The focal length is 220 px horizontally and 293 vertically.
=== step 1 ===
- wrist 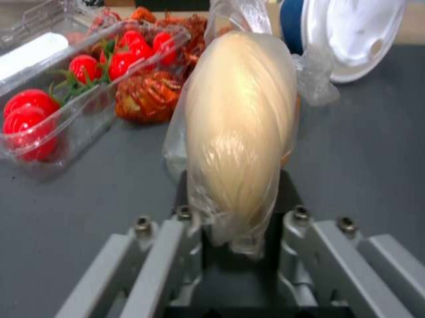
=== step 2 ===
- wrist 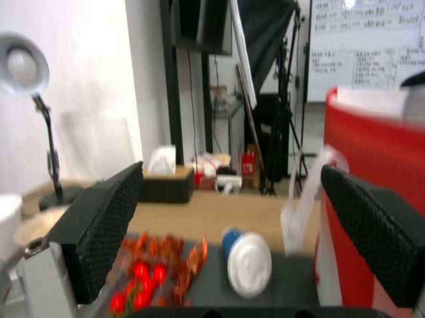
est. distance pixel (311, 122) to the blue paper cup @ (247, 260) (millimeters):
2586
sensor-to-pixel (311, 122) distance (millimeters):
2669
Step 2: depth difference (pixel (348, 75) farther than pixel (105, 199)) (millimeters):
2125
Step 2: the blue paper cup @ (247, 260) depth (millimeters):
407
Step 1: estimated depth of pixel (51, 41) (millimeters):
261
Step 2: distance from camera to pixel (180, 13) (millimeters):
846
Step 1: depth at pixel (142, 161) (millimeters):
152
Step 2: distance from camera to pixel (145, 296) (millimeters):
397
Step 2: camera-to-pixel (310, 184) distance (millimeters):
226
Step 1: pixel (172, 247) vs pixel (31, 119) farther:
pixel (31, 119)
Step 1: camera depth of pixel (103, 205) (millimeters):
128
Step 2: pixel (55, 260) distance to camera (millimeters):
62
